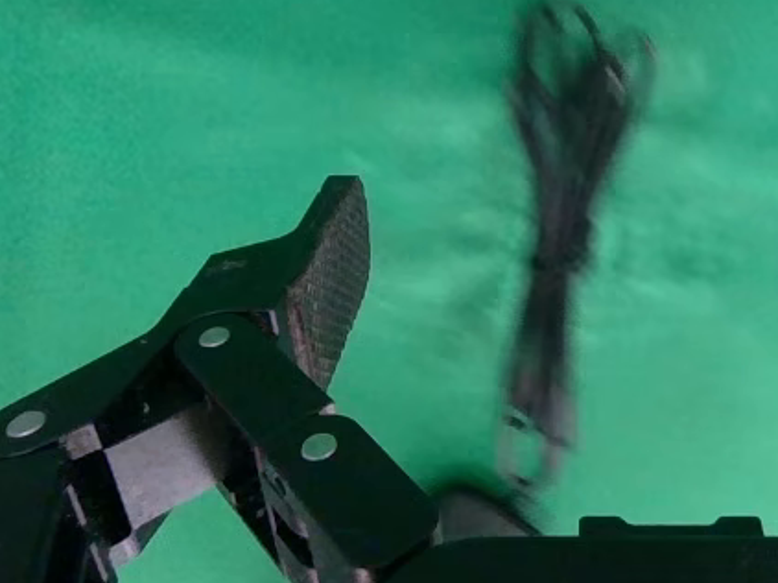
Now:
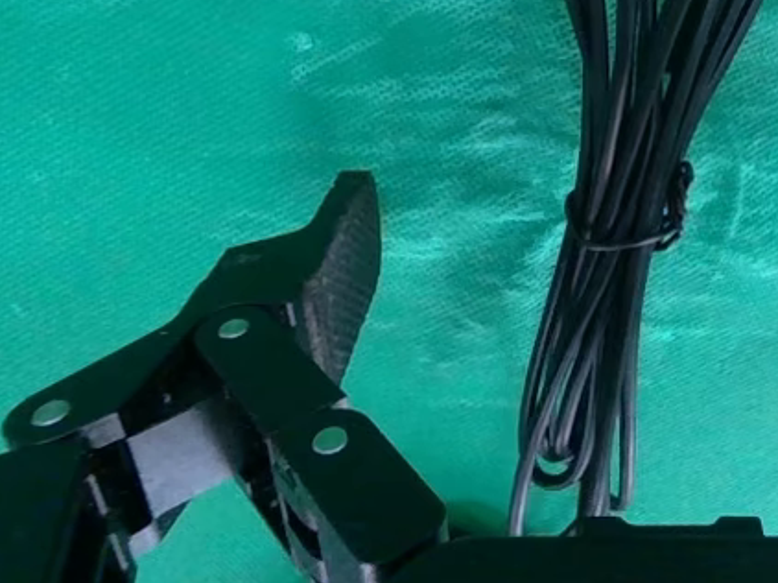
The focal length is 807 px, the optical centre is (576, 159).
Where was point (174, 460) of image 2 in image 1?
on the gripper
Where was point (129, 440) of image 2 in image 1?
on the gripper
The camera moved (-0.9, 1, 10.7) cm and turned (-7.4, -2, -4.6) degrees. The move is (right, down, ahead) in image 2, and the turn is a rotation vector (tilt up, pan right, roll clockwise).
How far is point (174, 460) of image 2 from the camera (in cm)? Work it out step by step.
Match in image 1: it moves with the camera, so can't triangulate
Depth by eye ≈ 9.6 cm
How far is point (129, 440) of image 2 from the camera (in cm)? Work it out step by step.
Match in image 1: it moves with the camera, so can't triangulate
Depth by eye ≈ 9.1 cm
